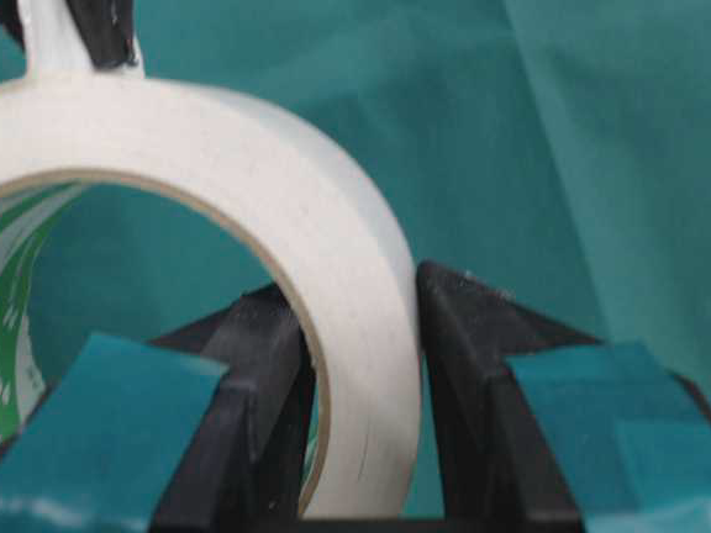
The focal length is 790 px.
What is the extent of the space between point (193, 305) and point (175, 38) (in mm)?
111

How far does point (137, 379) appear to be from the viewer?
8.5 cm

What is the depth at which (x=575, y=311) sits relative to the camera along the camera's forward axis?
30.6 cm

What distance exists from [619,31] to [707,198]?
0.072 m

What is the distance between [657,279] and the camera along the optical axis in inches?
11.86

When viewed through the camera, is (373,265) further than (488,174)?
No

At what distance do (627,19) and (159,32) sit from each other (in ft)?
0.617

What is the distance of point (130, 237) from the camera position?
0.328 m

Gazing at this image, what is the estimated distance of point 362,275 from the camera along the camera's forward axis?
120mm

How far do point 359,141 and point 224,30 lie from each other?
7.3cm

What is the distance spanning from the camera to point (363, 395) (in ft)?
0.405

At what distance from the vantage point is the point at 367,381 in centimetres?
12.3

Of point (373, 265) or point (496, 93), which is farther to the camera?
point (496, 93)

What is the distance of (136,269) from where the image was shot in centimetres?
32.7

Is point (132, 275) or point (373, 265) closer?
point (373, 265)

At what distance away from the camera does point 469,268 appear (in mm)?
310

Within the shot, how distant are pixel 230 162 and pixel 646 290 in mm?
229

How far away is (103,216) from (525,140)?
177 millimetres

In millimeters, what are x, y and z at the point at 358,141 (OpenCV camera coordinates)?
(1, -51, 316)

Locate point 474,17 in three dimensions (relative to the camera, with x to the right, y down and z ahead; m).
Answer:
(0.047, -0.098, 0.309)

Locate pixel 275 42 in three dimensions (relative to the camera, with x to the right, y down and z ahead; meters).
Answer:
(-0.033, -0.092, 0.319)
